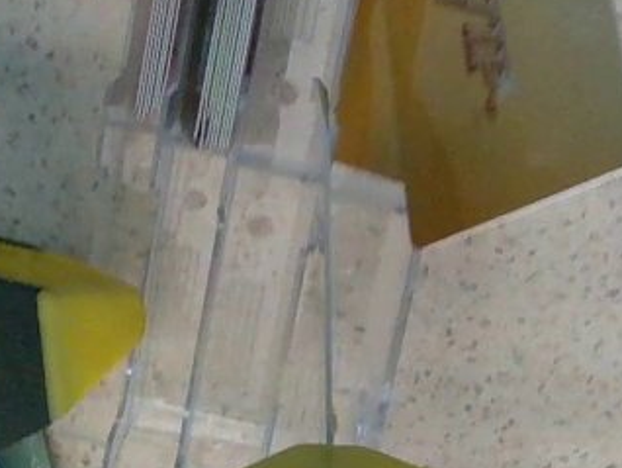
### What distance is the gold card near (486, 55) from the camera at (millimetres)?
139 mm.

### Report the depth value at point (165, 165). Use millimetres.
259 mm.

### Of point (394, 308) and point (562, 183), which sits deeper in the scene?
Point (394, 308).

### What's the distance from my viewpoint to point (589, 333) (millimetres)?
250 mm.

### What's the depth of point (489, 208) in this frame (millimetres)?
135 mm.

